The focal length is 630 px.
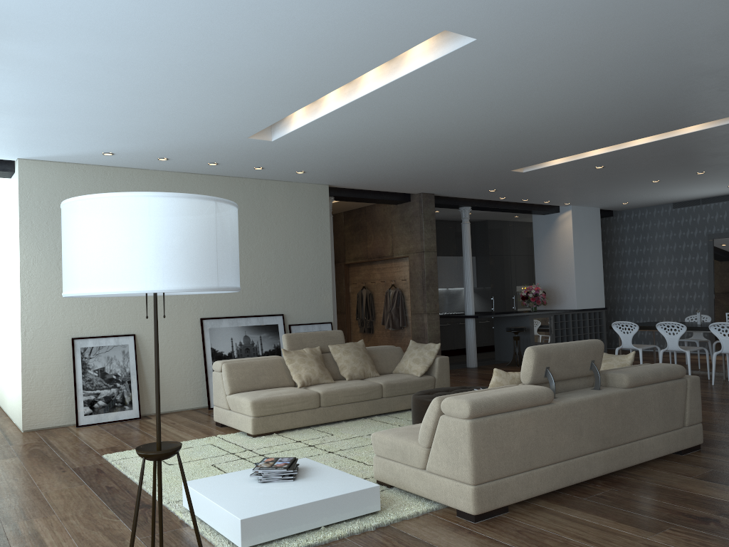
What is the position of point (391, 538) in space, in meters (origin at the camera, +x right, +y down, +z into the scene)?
(0.15, 1.44, 3.44)

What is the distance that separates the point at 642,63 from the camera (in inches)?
187

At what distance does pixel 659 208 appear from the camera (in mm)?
12917

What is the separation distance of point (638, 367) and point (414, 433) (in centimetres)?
193

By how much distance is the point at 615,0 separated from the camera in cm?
370

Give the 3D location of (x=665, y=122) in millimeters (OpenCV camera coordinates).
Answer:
(3094, -1549, 6495)

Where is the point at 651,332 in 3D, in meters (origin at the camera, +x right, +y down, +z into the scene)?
(5.94, 1.23, 13.09)

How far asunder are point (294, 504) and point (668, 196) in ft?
34.7

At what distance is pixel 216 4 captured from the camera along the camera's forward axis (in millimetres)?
3566

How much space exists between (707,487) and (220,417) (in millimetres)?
4534

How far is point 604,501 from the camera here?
3911 mm

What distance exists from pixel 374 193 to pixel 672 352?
7.05 meters

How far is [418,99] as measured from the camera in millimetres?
5416

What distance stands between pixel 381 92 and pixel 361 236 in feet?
21.5

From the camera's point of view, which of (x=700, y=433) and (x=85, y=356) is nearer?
(x=700, y=433)

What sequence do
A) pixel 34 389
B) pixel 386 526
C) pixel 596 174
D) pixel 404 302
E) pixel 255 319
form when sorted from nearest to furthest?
pixel 386 526 < pixel 34 389 < pixel 255 319 < pixel 596 174 < pixel 404 302

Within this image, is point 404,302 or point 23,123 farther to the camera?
point 404,302

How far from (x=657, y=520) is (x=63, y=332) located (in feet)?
20.4

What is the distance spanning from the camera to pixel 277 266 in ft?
28.6

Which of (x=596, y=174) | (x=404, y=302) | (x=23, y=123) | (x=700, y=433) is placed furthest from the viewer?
(x=404, y=302)

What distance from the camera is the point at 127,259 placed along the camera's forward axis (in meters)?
2.28

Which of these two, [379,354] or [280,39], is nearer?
[280,39]

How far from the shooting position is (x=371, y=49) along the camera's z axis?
4293mm
